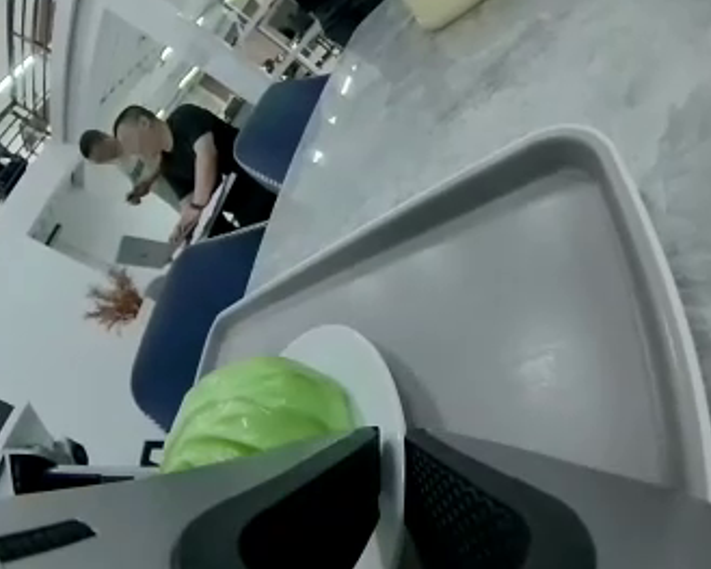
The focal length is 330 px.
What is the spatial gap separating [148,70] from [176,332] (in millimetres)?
5174

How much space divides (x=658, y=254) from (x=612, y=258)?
3.1 centimetres

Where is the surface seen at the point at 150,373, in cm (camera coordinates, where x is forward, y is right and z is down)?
(43.9, -30.2, 13.0)

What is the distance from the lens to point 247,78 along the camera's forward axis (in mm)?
2449

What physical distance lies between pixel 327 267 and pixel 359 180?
11.2cm

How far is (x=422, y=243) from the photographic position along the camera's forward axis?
0.173 meters

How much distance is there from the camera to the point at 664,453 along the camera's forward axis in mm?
62

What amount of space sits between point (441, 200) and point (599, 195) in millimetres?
74

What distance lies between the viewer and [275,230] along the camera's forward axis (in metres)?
0.433

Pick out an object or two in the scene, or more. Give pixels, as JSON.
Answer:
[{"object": "cabbage", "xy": [256, 409]}, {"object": "plate", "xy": [357, 373]}]

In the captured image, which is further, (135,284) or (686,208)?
(135,284)

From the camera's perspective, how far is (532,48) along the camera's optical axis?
7.04 inches

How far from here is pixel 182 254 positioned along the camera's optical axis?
543 mm

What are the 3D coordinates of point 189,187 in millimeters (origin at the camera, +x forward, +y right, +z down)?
(1434, -790, -450)

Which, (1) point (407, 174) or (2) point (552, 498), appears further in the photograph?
(1) point (407, 174)

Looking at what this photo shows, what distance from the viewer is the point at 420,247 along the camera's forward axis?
173mm

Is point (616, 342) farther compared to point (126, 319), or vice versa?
point (126, 319)

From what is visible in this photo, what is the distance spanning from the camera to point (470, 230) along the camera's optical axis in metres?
0.151
